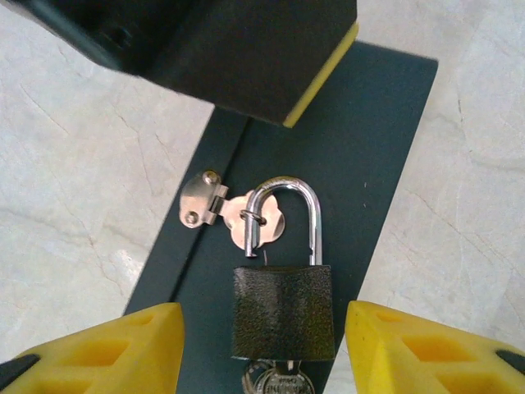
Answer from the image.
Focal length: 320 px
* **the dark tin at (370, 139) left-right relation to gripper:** Right
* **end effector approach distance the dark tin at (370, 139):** 47 millimetres
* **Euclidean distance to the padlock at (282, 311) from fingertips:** 6 millimetres
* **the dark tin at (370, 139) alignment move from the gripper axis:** 39 millimetres to the right and 40 millimetres up
